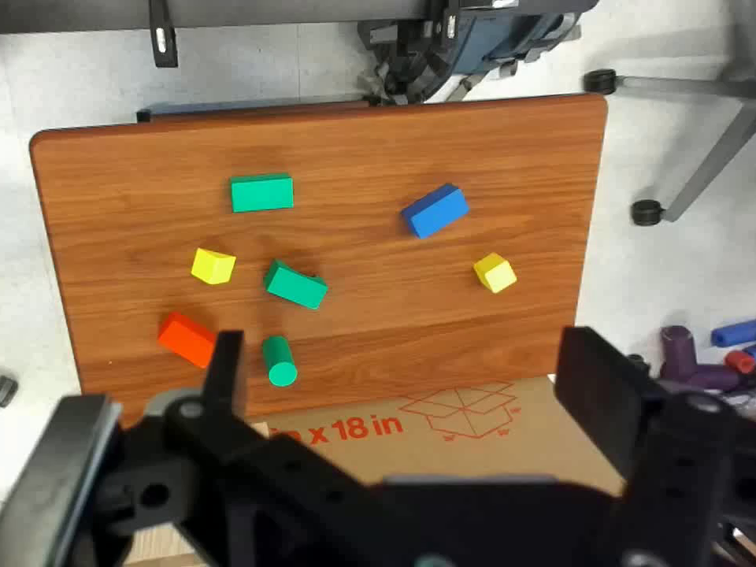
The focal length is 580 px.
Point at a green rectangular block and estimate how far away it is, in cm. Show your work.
Pixel: (260, 191)
Endpoints: (232, 195), (292, 190)
Size in the image = √((292 − 232)² + (195 − 190)²) = 60 px
True size ≈ 6.0 cm
Depth = focal length × true size / size in the image = 580 × 6.0 / 60 = 58.0 cm
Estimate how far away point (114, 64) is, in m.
1.29
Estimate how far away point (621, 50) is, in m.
1.49
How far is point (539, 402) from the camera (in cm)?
75.0
